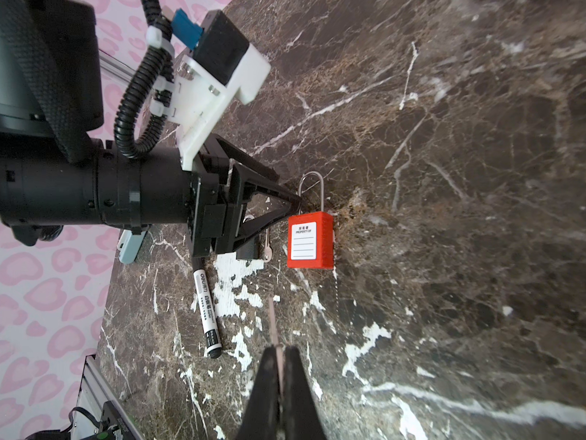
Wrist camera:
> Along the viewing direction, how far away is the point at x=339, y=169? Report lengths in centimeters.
23.5 centimeters
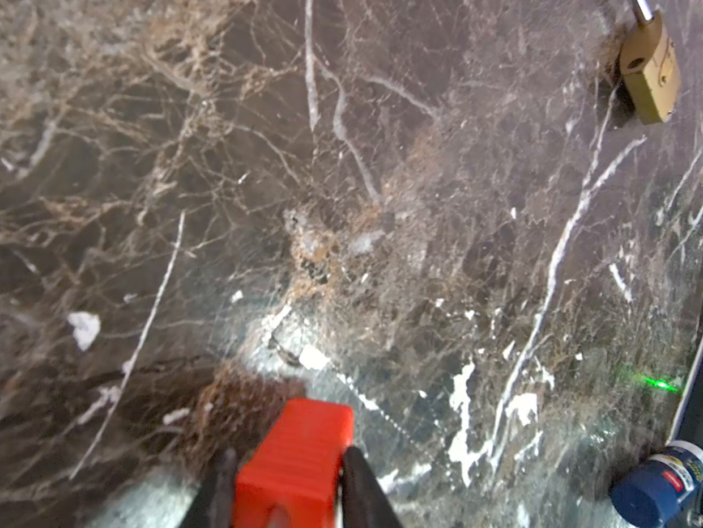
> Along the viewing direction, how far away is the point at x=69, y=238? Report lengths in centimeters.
8.0 centimeters
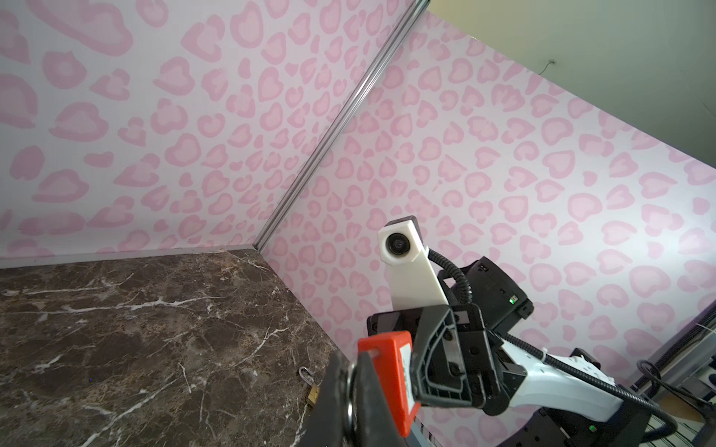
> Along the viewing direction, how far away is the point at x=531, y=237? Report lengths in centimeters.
68.5 centimeters
